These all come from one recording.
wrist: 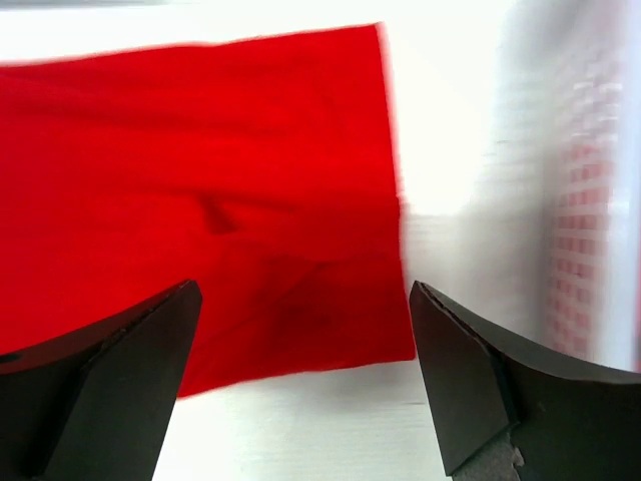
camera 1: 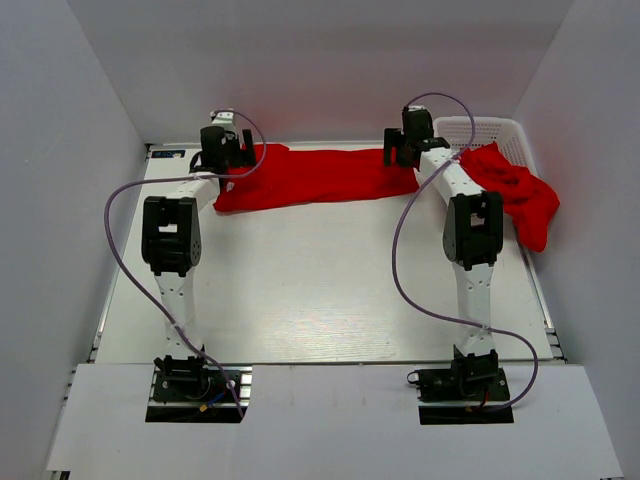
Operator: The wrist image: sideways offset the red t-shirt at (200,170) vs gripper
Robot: 6.2 cm left
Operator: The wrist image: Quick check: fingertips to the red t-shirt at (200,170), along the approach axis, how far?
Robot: 9.0 cm
